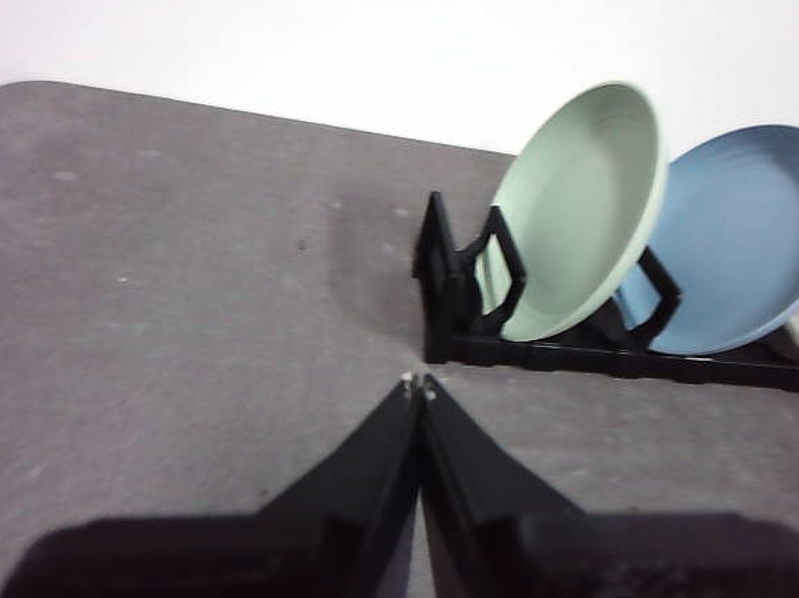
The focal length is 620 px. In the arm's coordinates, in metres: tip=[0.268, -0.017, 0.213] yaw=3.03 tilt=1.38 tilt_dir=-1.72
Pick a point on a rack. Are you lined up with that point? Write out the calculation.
Rack: pixel (597, 344)
Spot straight below the gripper: below the image
Offset right in the image ≈ 0.175 m
Offset up in the image ≈ 0.276 m
Image right, in the arm's axes = (cos(yaw), sin(yaw)) = (cos(3.03), sin(3.03)) = (-0.994, 0.111)
Image up, in the arm's axes = (-sin(yaw), cos(yaw)) = (-0.111, -0.994)
Move = offset right · image right + offset up · image up = 0.175 · (-0.994, 0.111) + 0.276 · (-0.111, -0.994) = (-0.205, -0.255) m
Goal = tip + move = (0.268, -0.017) + (-0.205, -0.255) = (0.063, -0.272) m
Length of the move = √((-0.205)² + (-0.255)²) = 0.327 m
Lined up (within 0.02 m)? 0.327 ≥ 0.02, so no
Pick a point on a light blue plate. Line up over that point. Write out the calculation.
Light blue plate: pixel (747, 235)
Spot straight below the gripper: below the image
Offset right in the image ≈ 0.278 m
Offset up in the image ≈ 0.328 m
Image right, in the arm's axes = (cos(yaw), sin(yaw)) = (cos(3.03), sin(3.03)) = (-0.994, 0.111)
Image up, in the arm's axes = (-sin(yaw), cos(yaw)) = (-0.111, -0.994)
Move = offset right · image right + offset up · image up = 0.278 · (-0.994, 0.111) + 0.328 · (-0.111, -0.994) = (-0.313, -0.295) m
Goal = tip + move = (0.268, -0.017) + (-0.313, -0.295) = (-0.045, -0.312) m
Length of the move = √((-0.313)² + (-0.295)²) = 0.430 m
Lined up before the move (within 0.02 m)? 0.430 ≥ 0.02, so no
